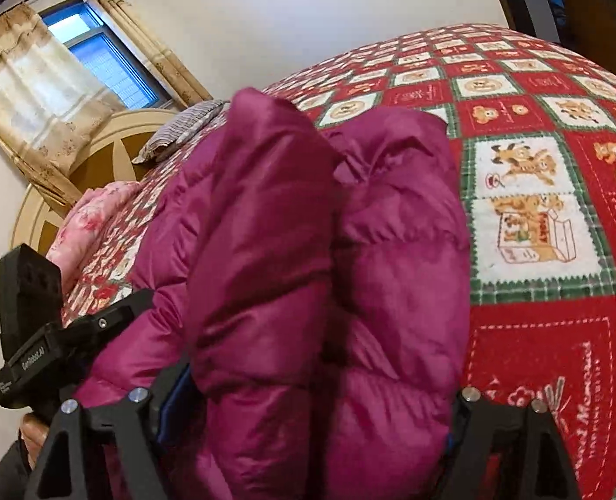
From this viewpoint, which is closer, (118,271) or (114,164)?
(118,271)

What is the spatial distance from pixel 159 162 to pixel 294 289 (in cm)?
153.3

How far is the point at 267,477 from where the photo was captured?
2.18 inches

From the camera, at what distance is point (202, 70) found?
5.785 feet

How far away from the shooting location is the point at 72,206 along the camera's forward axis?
950 millimetres

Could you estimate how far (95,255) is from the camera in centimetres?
68.4

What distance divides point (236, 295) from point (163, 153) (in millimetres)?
1449

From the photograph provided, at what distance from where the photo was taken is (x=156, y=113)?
1377 mm

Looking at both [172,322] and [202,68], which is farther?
[202,68]

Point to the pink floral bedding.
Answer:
(91, 225)

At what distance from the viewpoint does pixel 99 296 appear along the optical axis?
1.194 feet

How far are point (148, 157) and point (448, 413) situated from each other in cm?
161.8

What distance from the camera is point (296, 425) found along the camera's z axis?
0.064m

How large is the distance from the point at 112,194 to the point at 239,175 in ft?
3.529

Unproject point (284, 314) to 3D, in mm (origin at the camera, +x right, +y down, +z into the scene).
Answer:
(-6, 17, 70)

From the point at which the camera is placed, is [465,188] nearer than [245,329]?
No

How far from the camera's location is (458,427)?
6.0 cm

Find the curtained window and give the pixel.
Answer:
(73, 59)

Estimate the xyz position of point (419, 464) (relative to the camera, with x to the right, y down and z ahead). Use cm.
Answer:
(3.5, 6.5, 5.8)
